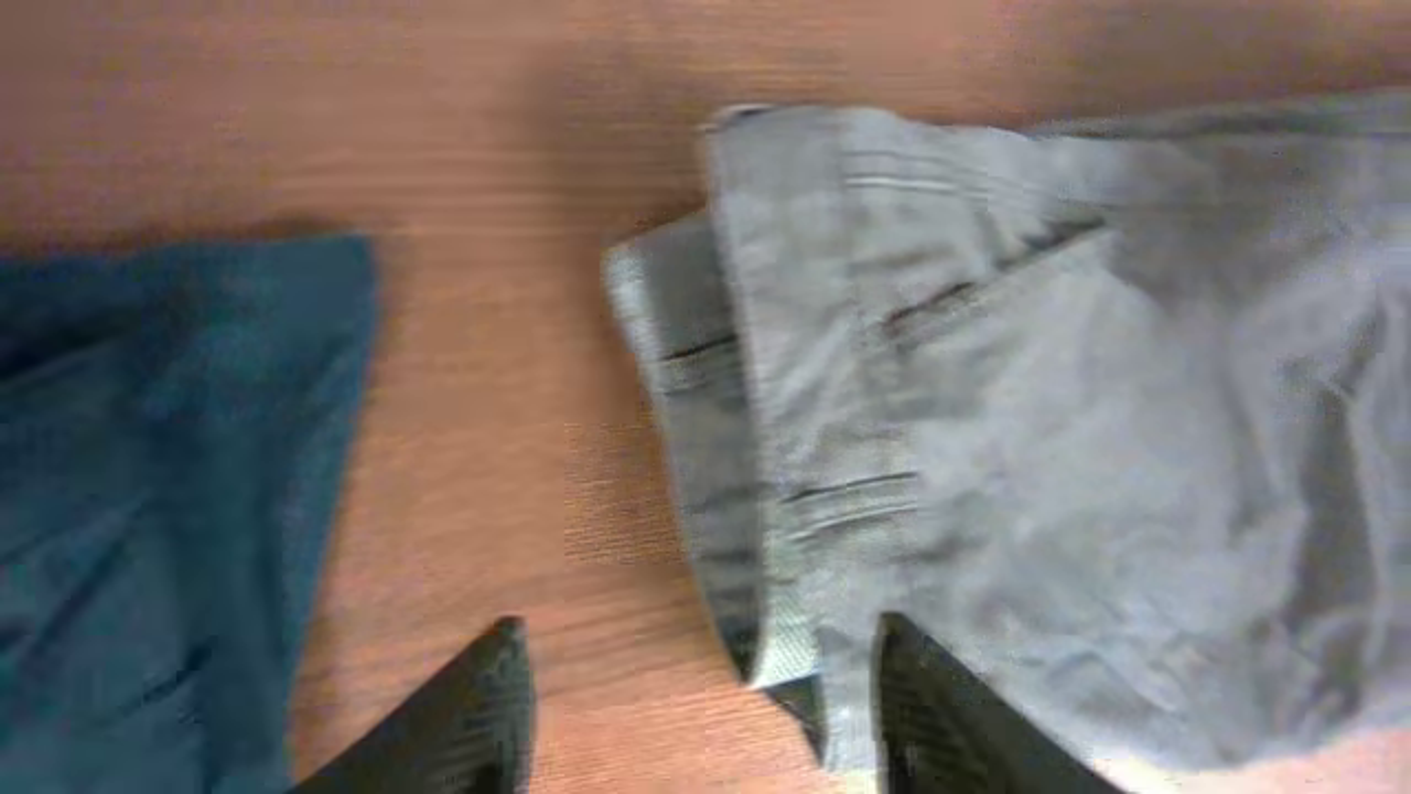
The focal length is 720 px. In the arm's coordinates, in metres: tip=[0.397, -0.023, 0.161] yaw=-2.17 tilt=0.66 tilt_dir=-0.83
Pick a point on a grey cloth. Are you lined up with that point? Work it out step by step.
Grey cloth: at (1021, 351)
Going straight down, the gripper lands at: (623, 573)
Offset right in the image ~ 0.162 m
Offset up in the image ~ 0.089 m
Image right, in the arm's axes = (cos(yaw), sin(yaw)) = (cos(-2.17), sin(-2.17)) = (-0.564, -0.826)
Image up, in the arm's axes = (-sin(yaw), cos(yaw)) = (0.826, -0.564)
Move = offset right * image right + offset up * image up = 0.162 * (-0.564, -0.826) + 0.089 * (0.826, -0.564) = (-0.018, -0.184) m
Goal = tip + move = (0.397, -0.023) + (-0.018, -0.184) = (0.379, -0.207) m
Distance to move = sqrt((-0.018)**2 + (-0.184)**2) = 0.185 m
Lined up (within 0.02 m)? 0.185 >= 0.02, so no
